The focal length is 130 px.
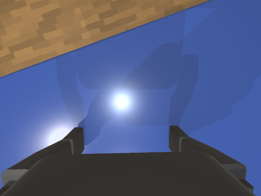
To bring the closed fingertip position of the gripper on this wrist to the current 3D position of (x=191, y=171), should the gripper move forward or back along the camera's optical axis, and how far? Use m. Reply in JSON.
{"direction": "back", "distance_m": 0.081}

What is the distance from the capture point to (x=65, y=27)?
0.858 metres

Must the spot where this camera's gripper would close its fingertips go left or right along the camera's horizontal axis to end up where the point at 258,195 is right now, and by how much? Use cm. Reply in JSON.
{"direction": "right", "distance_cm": 14.6}

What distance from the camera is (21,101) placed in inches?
4.91

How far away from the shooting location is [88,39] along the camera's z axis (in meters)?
0.873

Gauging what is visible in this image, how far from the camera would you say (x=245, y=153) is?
0.141 meters

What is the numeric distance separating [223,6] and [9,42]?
1.165m

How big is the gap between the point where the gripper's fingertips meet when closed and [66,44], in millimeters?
935

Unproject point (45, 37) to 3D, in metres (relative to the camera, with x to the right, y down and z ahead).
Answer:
(-0.544, -0.385, 0.863)

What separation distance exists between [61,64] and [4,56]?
1.089 m

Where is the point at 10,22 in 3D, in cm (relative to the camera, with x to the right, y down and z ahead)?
(-75.3, -47.0, 84.2)

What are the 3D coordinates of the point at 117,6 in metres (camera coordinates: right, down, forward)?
(-0.081, -0.577, 0.849)

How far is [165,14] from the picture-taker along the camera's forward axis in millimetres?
867

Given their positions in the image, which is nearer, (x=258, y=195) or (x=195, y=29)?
(x=195, y=29)

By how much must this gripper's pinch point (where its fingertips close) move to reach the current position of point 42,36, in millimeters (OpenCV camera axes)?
(-561, -430, 732)

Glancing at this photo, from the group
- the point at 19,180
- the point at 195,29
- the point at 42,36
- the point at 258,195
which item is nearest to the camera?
the point at 19,180

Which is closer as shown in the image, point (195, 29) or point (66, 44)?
point (195, 29)

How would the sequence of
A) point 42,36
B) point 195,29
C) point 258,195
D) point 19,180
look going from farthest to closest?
point 42,36
point 258,195
point 195,29
point 19,180

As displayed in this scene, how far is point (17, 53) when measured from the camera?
34.33 inches

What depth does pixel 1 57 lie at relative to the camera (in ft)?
2.863

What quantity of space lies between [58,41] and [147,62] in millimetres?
948

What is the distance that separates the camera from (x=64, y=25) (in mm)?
856

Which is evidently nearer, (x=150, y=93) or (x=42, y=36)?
(x=150, y=93)

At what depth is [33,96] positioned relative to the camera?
0.124 metres

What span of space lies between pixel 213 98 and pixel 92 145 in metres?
0.128

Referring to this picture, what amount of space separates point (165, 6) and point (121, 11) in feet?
0.919

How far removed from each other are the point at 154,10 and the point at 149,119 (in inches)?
36.98
